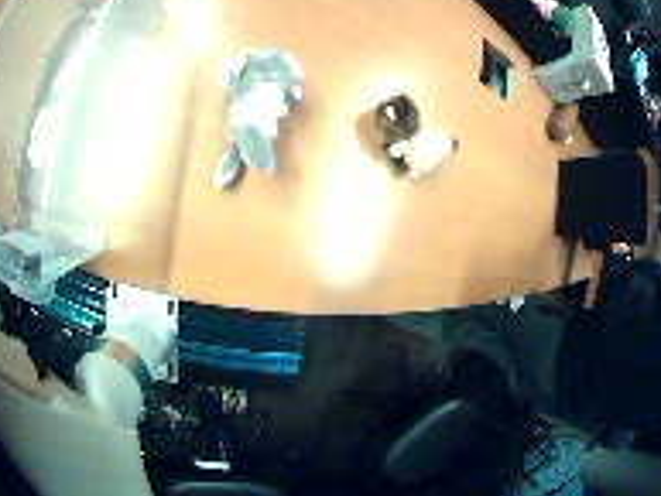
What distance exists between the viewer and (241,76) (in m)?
0.30

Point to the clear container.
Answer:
(94, 97)

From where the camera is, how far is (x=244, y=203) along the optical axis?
39.6 cm

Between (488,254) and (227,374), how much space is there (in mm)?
641

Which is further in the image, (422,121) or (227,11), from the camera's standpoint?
(422,121)

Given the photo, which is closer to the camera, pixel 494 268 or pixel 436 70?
pixel 436 70

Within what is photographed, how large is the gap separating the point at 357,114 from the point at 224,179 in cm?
25.1

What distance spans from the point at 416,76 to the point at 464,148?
199 millimetres

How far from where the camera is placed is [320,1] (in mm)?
343

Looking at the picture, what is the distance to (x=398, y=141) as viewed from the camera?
38.3cm

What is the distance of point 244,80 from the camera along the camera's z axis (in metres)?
0.30

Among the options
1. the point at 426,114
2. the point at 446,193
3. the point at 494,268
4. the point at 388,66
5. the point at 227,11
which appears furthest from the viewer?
the point at 494,268

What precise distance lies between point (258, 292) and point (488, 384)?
1.50 metres

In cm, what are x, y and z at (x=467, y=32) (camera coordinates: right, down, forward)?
(33.3, -54.7, 43.9)

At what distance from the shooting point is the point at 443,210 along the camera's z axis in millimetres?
506

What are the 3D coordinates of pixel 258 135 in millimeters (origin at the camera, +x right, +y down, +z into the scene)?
(-98, -140, 311)

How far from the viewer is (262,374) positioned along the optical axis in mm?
509

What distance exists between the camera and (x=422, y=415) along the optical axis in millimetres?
959

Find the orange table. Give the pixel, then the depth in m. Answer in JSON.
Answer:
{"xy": [375, 25], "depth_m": 0.381}
